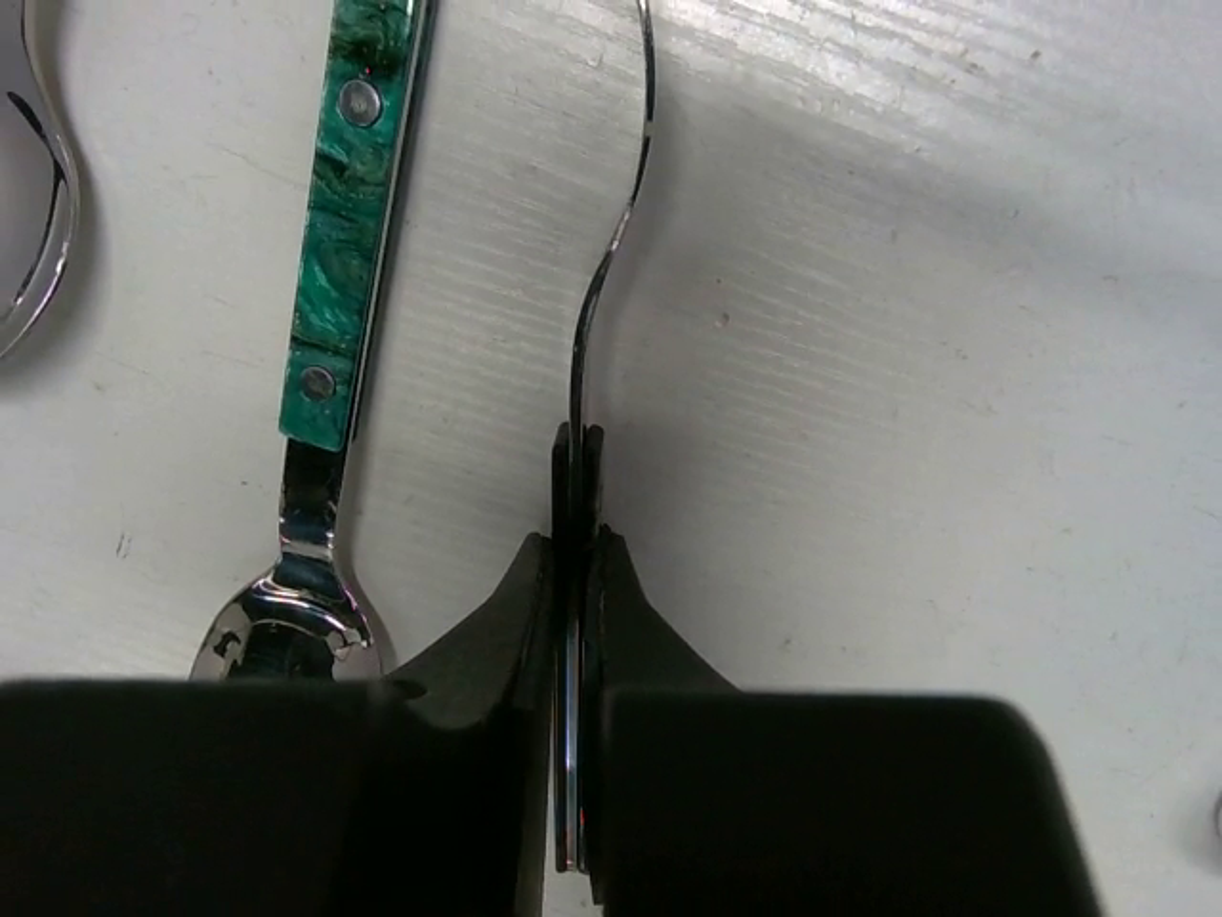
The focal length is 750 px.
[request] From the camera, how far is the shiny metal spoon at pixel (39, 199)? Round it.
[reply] 12 cm
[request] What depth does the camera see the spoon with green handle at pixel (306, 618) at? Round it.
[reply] 15 cm
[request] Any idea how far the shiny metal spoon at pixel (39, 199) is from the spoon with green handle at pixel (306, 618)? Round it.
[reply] 9 cm
